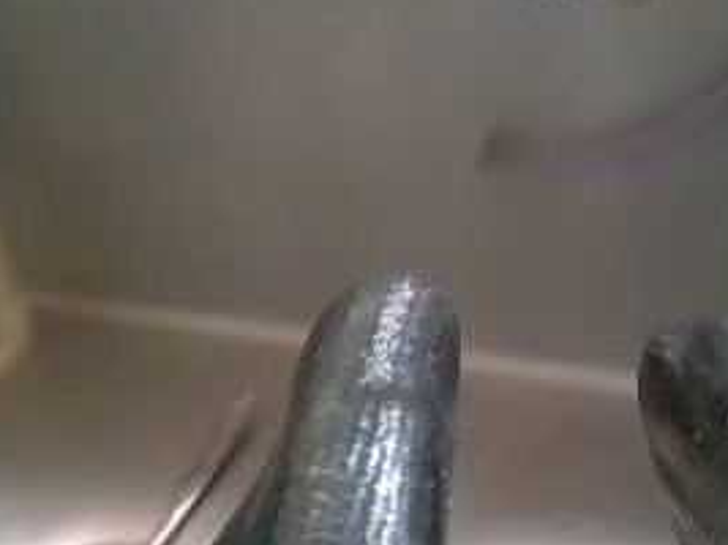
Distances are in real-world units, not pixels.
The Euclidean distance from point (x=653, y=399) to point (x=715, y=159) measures 38.8 cm.
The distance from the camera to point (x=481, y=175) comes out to 50.0 cm.
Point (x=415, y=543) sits 6.3 cm from the camera.
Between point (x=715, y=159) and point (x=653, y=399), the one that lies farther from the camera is point (x=715, y=159).
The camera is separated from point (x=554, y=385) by 54.4 cm.
